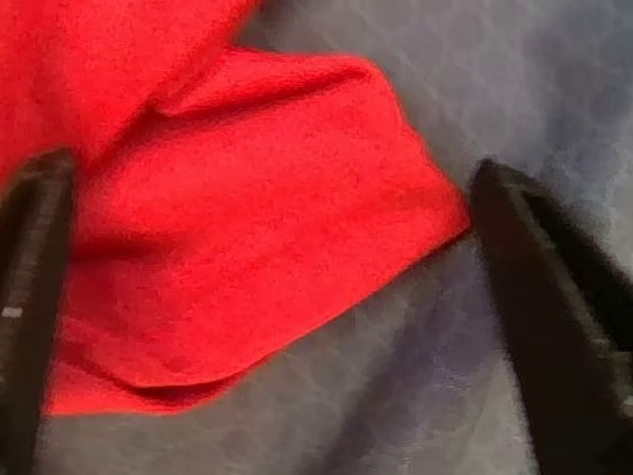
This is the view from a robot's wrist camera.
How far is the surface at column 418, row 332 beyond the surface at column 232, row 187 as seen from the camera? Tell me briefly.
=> Approximately 20 mm.
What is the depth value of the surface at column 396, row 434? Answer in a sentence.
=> The camera is 138 mm from the surface at column 396, row 434.
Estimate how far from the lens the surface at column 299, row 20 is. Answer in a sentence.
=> It's roughly 123 mm from the lens.
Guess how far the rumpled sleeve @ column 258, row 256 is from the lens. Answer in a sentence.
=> That's 124 mm.
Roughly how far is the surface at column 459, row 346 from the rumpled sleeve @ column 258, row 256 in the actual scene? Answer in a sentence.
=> My estimate is 39 mm.
